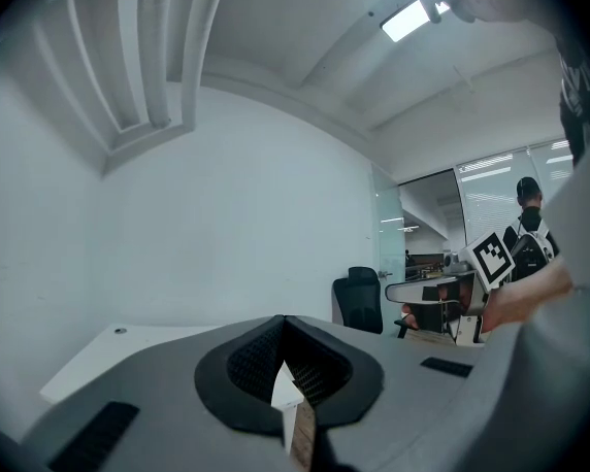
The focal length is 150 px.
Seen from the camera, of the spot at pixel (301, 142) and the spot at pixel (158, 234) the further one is the spot at pixel (301, 142).
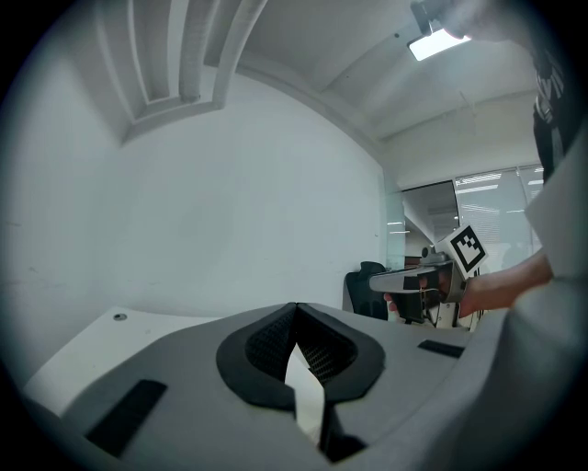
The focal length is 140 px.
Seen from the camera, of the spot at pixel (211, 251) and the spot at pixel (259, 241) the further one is the spot at pixel (259, 241).
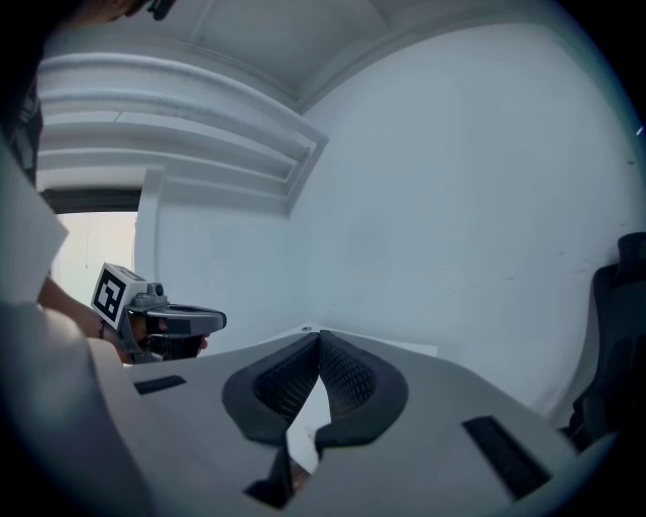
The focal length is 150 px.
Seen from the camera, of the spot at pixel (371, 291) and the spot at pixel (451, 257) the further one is the spot at pixel (371, 291).
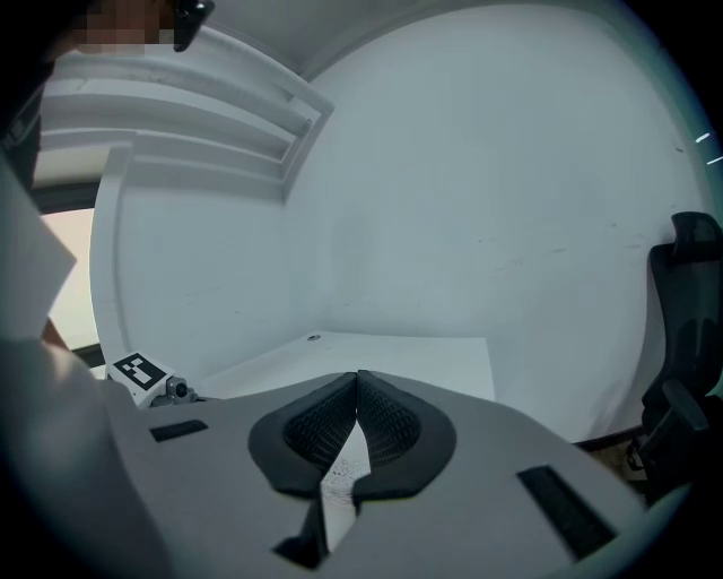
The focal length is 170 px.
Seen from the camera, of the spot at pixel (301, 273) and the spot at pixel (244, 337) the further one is the spot at pixel (301, 273).
